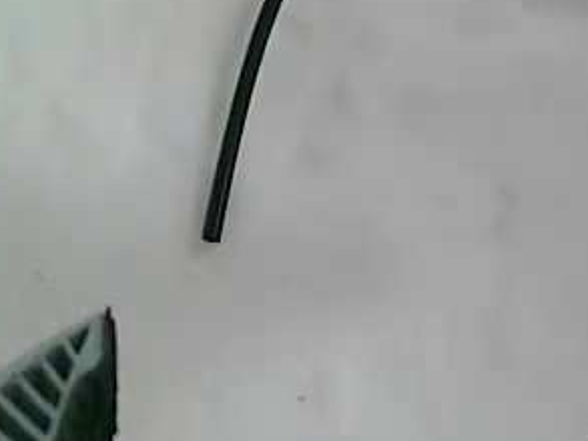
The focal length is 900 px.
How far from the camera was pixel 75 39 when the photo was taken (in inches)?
7.14

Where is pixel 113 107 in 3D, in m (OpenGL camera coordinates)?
(-0.036, 0.023, -0.179)

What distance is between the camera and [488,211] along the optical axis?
17.3cm

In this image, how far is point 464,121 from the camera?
17.6cm

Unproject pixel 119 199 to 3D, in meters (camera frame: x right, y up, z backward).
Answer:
(-0.034, 0.004, -0.176)

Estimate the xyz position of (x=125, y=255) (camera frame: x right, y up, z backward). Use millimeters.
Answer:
(-33, -7, -175)

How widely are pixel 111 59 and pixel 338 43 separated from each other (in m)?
0.046

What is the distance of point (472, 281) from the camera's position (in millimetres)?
172

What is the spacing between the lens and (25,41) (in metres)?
0.182

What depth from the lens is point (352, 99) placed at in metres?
0.177

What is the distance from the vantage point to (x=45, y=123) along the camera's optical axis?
0.179 metres

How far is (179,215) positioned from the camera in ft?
0.575

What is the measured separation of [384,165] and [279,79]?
2.6 centimetres

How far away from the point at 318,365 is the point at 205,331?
2.2 cm

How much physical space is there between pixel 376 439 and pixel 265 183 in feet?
0.167

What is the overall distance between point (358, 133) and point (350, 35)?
0.78 inches

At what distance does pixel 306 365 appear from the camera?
0.170 m
